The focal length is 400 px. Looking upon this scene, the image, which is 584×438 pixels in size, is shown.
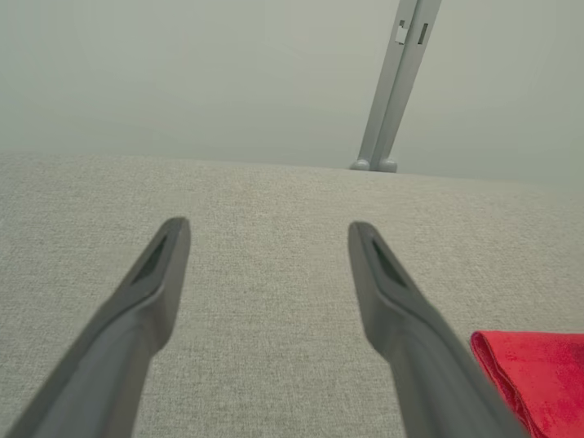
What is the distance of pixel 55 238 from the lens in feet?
0.955

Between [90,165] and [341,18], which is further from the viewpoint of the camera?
[341,18]

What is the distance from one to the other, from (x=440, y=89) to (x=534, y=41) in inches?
6.95

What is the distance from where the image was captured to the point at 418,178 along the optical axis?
0.490 metres

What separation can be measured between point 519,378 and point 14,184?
424 mm

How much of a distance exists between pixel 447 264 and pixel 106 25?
577 mm

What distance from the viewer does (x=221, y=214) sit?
1.134 feet

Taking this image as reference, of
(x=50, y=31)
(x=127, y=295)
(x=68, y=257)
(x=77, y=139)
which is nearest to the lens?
(x=127, y=295)

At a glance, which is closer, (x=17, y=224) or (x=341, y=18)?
(x=17, y=224)

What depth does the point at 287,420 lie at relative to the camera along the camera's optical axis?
0.698ft

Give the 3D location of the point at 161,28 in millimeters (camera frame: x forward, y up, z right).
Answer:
(594, 298, -203)

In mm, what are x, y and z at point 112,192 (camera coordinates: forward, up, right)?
(354, 25, -165)

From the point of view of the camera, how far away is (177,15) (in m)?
0.589

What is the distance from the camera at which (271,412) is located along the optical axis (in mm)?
214

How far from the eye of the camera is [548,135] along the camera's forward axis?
0.822 m

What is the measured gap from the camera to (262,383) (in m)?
0.226

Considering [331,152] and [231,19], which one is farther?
[331,152]

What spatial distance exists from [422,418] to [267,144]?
0.689 metres

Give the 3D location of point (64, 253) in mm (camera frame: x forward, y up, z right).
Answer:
(279, -25, -168)

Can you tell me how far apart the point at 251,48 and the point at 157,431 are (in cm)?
58.8

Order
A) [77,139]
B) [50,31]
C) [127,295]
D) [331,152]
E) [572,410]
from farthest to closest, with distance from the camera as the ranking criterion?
[331,152] > [77,139] > [50,31] > [572,410] > [127,295]

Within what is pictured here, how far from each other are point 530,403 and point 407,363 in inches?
8.21

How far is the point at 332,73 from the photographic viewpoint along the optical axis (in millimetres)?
686
